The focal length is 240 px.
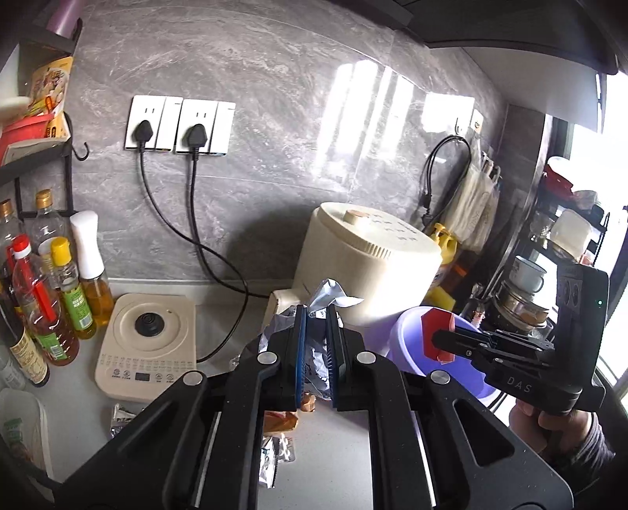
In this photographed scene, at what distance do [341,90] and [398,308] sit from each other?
387 millimetres

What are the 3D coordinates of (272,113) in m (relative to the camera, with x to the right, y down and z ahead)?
(-0.068, -0.228, 0.350)

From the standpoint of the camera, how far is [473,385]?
0.283 metres

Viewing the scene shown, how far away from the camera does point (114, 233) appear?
323 millimetres

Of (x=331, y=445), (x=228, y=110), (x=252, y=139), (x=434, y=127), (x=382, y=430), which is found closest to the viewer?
(x=382, y=430)

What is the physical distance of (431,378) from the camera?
64 mm

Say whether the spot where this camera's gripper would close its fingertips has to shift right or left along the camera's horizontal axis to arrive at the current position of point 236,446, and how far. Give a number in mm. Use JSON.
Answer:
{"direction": "left", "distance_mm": 18}

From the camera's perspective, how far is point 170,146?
297 mm

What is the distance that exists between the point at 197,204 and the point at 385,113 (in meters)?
0.405

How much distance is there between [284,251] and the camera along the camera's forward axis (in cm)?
49.7

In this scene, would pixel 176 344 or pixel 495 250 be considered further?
pixel 495 250

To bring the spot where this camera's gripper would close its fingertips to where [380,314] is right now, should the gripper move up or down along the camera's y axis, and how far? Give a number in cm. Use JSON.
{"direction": "down", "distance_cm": 5.4}

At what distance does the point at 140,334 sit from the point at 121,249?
161 mm

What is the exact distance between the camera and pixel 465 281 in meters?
0.709

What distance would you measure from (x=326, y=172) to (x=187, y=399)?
44.1 cm

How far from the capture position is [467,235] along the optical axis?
0.617 meters

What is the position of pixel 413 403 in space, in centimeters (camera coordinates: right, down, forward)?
(3.3, 5.1, 6.4)

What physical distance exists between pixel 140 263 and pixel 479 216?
2.812 ft

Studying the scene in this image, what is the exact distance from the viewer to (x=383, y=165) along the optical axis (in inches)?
19.20

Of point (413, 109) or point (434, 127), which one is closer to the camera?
point (413, 109)

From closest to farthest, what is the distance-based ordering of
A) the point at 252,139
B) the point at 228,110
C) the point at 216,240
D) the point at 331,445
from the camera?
the point at 331,445 → the point at 228,110 → the point at 252,139 → the point at 216,240

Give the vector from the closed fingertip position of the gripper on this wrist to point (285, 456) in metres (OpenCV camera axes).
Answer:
(-0.034, 0.224, 0.090)

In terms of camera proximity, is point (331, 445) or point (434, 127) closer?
point (331, 445)

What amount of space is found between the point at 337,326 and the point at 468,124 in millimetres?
733

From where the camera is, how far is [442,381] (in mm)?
61

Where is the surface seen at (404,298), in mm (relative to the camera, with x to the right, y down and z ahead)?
(130, 67, 324)

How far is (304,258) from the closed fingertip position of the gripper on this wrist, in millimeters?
266
